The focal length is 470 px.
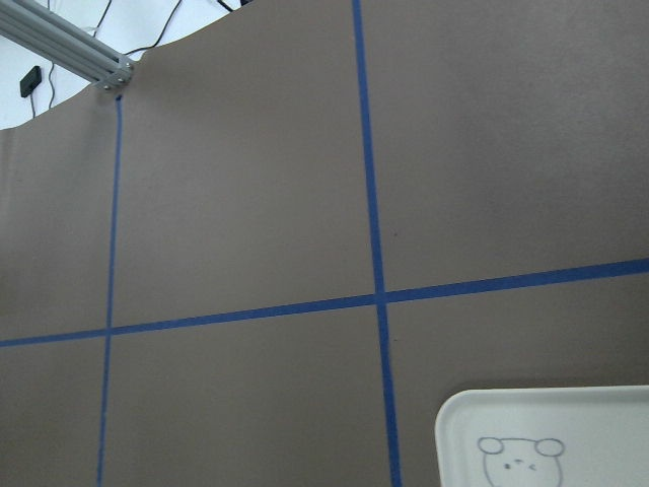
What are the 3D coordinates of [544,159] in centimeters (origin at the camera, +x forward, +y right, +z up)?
(38.2, 17.9, 6.7)

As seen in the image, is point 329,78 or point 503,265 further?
point 329,78

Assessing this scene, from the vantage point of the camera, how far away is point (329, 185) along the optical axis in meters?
0.485

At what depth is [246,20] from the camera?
0.602 meters

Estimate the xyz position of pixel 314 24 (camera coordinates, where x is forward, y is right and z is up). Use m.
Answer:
(0.540, -0.011, 0.251)

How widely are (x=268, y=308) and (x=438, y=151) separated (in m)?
0.233

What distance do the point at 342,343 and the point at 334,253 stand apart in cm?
8.8

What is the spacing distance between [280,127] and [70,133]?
437mm

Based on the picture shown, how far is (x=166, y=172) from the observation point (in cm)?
62.1

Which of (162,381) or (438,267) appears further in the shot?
(162,381)

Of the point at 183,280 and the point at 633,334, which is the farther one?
the point at 183,280

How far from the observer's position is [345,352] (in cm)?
43.6

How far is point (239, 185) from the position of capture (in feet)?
1.804

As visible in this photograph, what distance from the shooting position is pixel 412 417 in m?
0.393

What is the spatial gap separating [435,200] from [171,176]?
1.183 feet

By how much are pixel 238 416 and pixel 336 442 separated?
116 mm

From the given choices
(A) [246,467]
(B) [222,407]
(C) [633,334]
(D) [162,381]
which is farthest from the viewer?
(D) [162,381]

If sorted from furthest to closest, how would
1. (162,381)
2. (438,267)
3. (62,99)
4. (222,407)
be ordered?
(62,99), (162,381), (222,407), (438,267)

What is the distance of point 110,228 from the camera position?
66.0 centimetres

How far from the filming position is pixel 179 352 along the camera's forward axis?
54.3cm

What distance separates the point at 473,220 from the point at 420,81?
152 mm

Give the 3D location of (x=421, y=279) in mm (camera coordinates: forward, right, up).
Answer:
(413, 85, -33)

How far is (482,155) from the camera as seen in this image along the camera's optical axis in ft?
1.341
